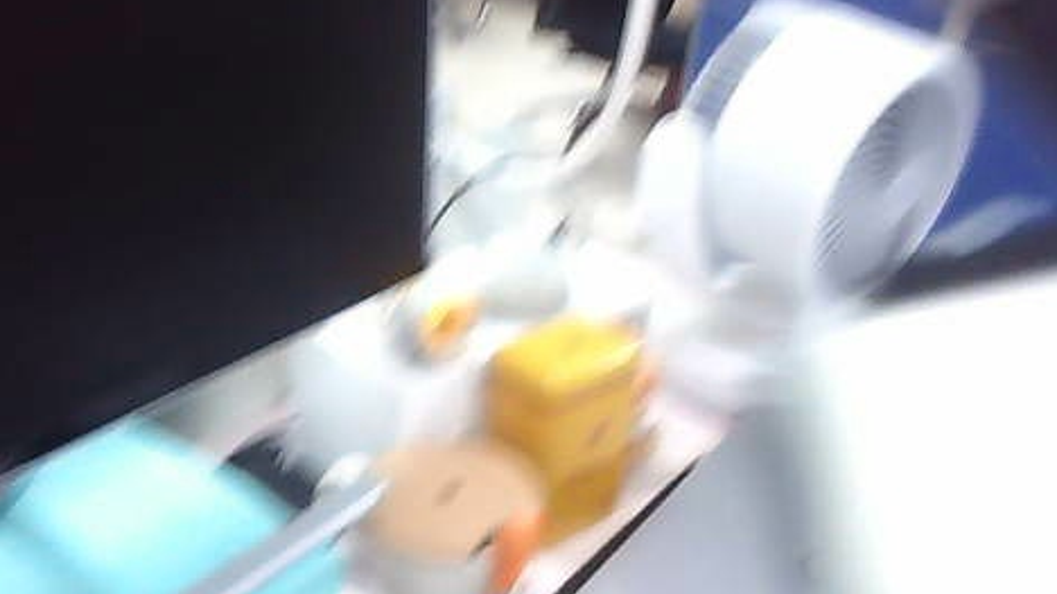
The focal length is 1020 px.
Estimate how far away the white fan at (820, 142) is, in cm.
75.3
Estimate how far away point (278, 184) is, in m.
0.460
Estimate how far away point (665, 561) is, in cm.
63.3
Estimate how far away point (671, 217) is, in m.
0.785
